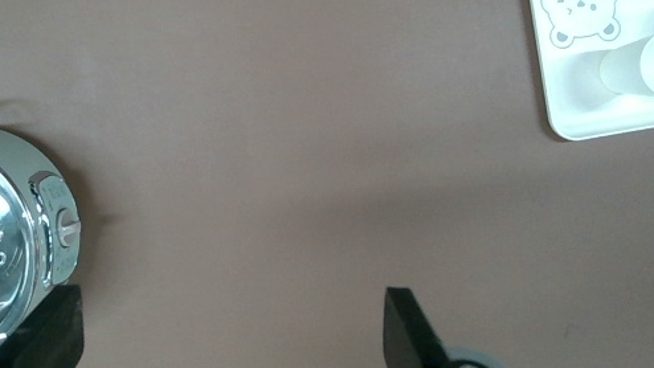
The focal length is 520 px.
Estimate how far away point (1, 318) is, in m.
0.522
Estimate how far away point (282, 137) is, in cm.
63.4
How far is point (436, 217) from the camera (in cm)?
64.1
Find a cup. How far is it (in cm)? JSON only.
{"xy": [645, 68], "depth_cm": 56.1}
